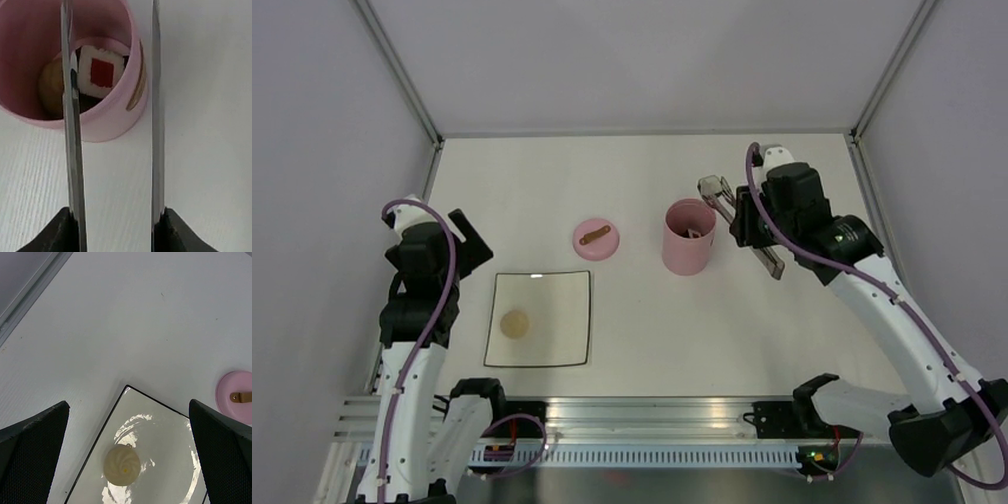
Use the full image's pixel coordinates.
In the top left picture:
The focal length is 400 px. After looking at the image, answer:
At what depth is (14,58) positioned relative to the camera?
0.313 metres

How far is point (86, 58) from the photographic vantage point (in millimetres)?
312

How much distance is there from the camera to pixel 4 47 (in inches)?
11.54

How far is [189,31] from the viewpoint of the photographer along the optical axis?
393 millimetres

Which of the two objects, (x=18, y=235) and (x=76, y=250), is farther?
(x=18, y=235)

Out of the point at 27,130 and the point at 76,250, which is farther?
the point at 27,130

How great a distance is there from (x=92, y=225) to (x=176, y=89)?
157 millimetres

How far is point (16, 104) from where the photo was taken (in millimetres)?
298

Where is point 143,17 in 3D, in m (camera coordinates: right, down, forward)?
(0.017, -0.106, 0.399)

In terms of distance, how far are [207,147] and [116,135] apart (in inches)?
3.46

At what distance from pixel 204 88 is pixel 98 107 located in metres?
0.176

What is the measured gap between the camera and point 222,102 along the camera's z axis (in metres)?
0.382

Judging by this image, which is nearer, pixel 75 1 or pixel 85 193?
pixel 75 1

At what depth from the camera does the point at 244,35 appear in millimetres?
387

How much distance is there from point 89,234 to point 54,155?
86mm

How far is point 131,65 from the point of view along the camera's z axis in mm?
243

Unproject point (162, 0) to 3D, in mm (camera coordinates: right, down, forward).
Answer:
(36, -122, 399)

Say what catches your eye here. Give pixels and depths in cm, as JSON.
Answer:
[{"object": "red-centred roll", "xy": [101, 69], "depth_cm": 31.8}, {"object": "brown ball", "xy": [51, 85], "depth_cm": 37.5}]
